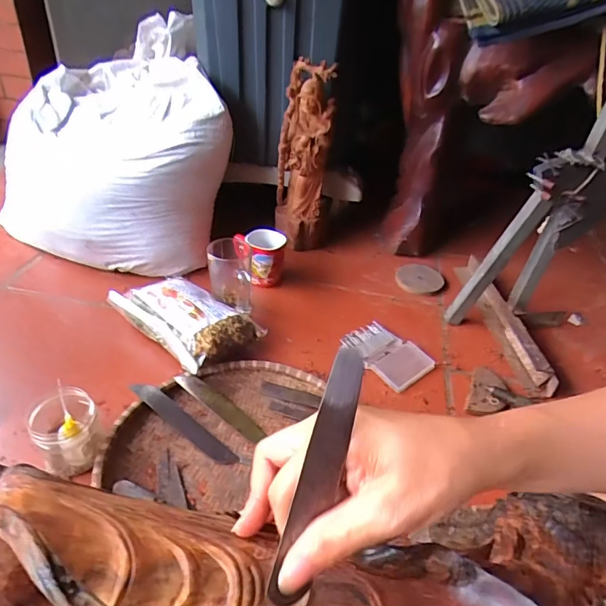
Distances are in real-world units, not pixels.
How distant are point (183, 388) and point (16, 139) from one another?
0.686 meters

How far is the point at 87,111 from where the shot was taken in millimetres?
970

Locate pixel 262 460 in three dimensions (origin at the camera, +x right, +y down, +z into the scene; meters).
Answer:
(-0.023, 0.089, 0.262)

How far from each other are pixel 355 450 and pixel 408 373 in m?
0.533

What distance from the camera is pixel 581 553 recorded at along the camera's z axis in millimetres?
285

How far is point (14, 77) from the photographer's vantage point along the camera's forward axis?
142.3cm

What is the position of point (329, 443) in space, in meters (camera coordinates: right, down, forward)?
(0.013, 0.069, 0.226)

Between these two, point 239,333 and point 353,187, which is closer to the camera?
point 239,333

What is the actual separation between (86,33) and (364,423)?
1526 mm

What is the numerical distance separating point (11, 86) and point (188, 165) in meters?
0.968

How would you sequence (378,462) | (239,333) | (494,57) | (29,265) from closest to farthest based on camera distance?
(378,462) < (239,333) < (494,57) < (29,265)

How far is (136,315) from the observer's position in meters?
0.762

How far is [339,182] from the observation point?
105.1 cm

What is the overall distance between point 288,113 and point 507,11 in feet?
1.357

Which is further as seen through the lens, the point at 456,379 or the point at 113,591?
the point at 456,379

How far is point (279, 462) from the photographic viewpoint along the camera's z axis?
0.258 meters

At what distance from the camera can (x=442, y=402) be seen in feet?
2.317

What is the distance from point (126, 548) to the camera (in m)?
0.240

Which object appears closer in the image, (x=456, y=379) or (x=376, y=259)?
(x=456, y=379)

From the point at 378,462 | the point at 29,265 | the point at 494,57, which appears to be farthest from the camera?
the point at 29,265

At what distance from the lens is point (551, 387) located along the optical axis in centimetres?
72.0

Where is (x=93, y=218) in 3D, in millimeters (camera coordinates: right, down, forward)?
(-394, -158, 875)

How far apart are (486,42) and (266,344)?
585 mm
